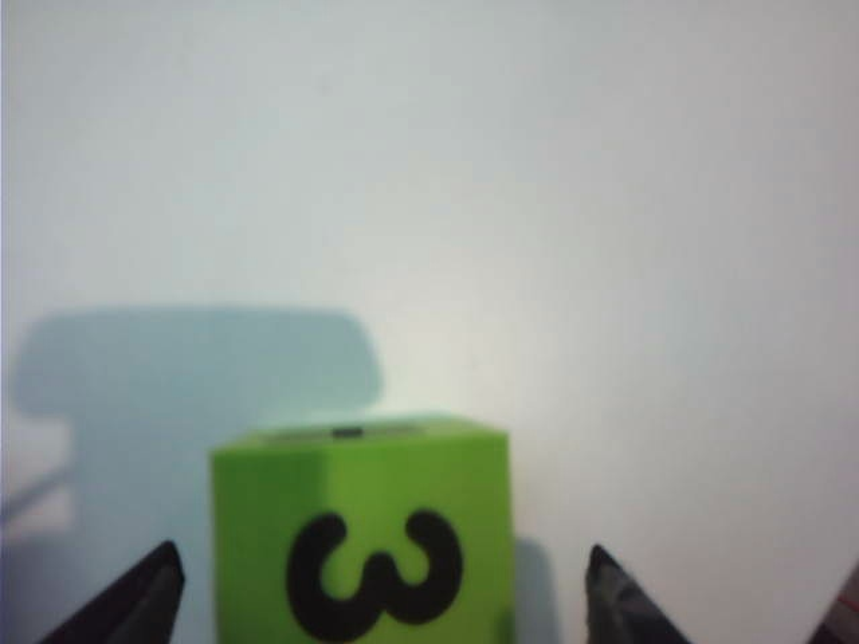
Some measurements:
Question: Measured only along the gripper's pointing direction, how far away from the fingertips is the green cube seen at (368, 533)? Roughly is fine.
Answer: 9 millimetres

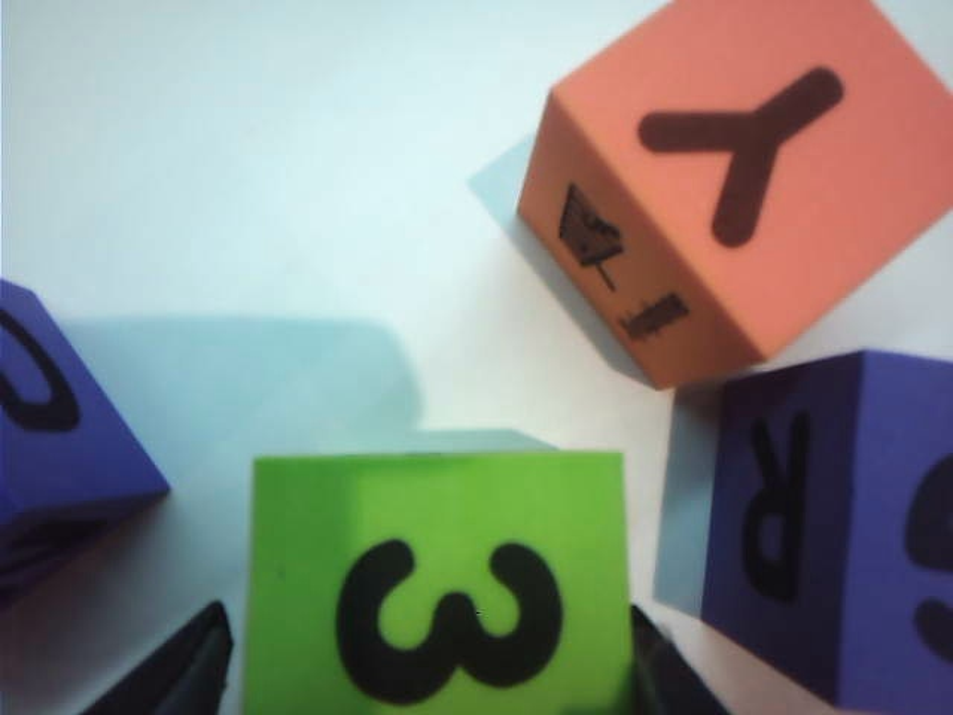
Question: Measured only along the gripper's pointing direction, how far away from the fingertips is the orange foam cube seen at (746, 155)?
Options: 103 millimetres | 37 millimetres | 62 millimetres | 174 millimetres
Answer: 37 millimetres

